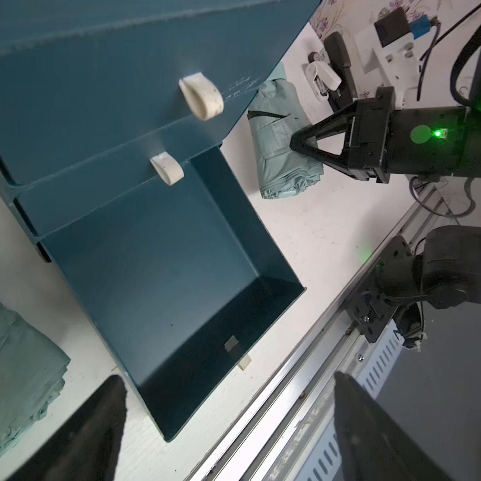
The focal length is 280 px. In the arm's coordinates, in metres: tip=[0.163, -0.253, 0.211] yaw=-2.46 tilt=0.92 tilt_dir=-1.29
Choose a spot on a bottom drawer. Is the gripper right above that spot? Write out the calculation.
Bottom drawer: pixel (176, 270)
Going straight down, the gripper lands at: (138, 358)
Gap right in the image ≈ 0.030 m
Gap up in the image ≈ 0.084 m
Image right, in the arm's axes = (cos(yaw), sin(yaw)) = (cos(-2.46), sin(-2.46)) = (-0.777, -0.630)
Image up, in the arm's axes = (-sin(yaw), cos(yaw)) = (0.630, -0.777)
Move = gap right × image right + gap up × image up = 0.030 × (-0.777, -0.630) + 0.084 × (0.630, -0.777) = (0.030, -0.084) m
New position = tip + move = (0.163, -0.253) + (0.030, -0.084) = (0.193, -0.337) m
Distance to move = √(0.030² + (-0.084)²) = 0.089 m
Lined up (within 0.02 m)? 0.089 ≥ 0.02, so no
